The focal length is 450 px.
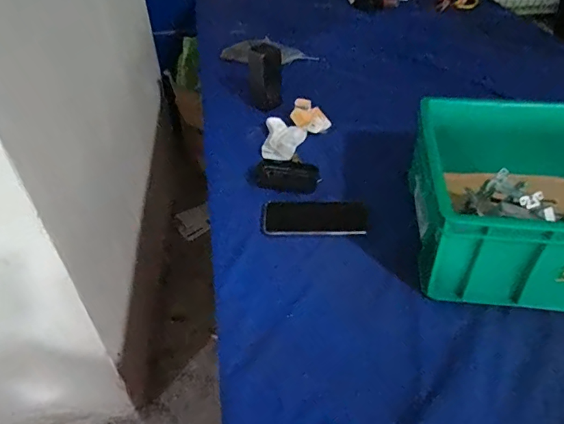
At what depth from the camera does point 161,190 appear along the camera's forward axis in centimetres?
168.8

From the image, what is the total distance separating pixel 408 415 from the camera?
1.571 ft

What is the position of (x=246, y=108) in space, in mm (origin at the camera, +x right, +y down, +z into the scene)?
(-77, -226, 979)

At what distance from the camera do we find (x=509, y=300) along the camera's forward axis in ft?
1.888

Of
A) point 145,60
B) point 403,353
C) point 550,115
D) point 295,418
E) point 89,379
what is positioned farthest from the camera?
point 145,60

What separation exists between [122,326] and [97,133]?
0.468 metres

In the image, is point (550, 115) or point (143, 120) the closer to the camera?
point (550, 115)

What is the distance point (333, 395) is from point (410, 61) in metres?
1.023

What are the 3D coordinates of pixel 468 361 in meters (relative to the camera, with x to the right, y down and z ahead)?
(0.217, 0.174, 0.523)

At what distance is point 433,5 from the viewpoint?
1.472 m

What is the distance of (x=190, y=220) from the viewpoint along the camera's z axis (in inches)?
66.25

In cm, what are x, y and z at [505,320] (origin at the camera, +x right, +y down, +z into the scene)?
(28.1, 13.6, 56.5)

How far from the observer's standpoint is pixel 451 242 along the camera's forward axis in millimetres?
532

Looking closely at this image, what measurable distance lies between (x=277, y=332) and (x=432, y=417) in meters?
0.200

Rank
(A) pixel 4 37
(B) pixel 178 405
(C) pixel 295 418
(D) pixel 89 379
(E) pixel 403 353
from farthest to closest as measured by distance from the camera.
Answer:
(B) pixel 178 405, (D) pixel 89 379, (A) pixel 4 37, (E) pixel 403 353, (C) pixel 295 418

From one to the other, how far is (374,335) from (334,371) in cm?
7.2

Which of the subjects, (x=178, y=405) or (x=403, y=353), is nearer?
(x=403, y=353)

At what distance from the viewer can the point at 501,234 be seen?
0.512 meters

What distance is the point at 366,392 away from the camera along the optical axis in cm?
50.3

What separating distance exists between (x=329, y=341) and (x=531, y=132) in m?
0.505

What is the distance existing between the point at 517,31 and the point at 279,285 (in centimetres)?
119.4

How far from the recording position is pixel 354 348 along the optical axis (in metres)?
0.549

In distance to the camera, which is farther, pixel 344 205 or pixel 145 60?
pixel 145 60
